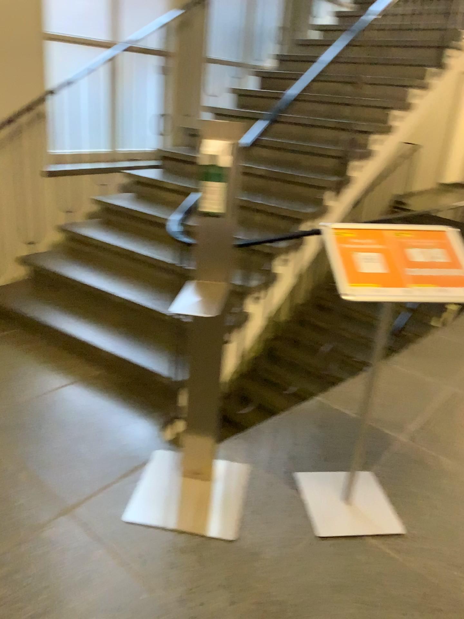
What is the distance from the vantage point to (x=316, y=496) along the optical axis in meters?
1.99

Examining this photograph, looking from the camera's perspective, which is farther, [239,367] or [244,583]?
[239,367]

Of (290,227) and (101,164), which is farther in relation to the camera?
(101,164)

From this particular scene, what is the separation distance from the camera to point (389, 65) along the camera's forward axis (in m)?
3.85

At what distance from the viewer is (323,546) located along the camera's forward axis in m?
1.78

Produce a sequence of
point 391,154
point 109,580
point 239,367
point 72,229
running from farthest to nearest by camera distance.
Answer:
1. point 391,154
2. point 72,229
3. point 239,367
4. point 109,580

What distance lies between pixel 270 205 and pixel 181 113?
1.91 m

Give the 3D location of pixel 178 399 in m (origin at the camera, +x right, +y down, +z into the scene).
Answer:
(-0.22, 0.40, 2.12)

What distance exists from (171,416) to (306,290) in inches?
33.0

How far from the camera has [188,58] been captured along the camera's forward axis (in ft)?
15.0

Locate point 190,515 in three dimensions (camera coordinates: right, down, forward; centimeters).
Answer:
(-15, 78, 188)

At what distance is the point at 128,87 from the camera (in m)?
3.87

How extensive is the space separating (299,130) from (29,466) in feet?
10.3

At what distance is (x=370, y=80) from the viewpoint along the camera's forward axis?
403 cm

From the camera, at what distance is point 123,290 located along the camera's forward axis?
2.92 metres

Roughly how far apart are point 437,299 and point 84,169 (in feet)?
10.2

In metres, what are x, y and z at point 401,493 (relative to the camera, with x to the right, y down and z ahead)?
(0.68, 0.76, 2.06)

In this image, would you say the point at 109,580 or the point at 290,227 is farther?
the point at 290,227

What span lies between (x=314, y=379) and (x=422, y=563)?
1100mm

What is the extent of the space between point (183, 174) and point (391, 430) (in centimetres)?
254

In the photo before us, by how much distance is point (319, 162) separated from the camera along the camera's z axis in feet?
12.1

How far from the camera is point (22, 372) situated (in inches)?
105

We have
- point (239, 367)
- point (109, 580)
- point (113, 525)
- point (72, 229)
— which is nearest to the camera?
point (109, 580)
